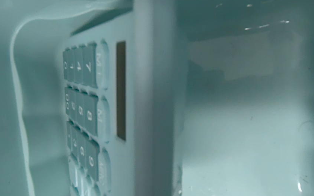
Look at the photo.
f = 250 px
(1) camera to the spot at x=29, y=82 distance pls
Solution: The spot at x=29, y=82 appears at a camera distance of 0.145 metres.
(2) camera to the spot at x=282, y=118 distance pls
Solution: The spot at x=282, y=118 appears at a camera distance of 0.149 metres.
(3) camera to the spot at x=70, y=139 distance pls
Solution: The spot at x=70, y=139 appears at a camera distance of 0.154 metres.
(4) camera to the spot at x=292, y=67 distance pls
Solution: The spot at x=292, y=67 appears at a camera distance of 0.147 metres.
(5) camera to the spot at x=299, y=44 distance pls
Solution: The spot at x=299, y=44 appears at a camera distance of 0.145 metres.
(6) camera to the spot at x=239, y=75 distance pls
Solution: The spot at x=239, y=75 appears at a camera distance of 0.153 metres.
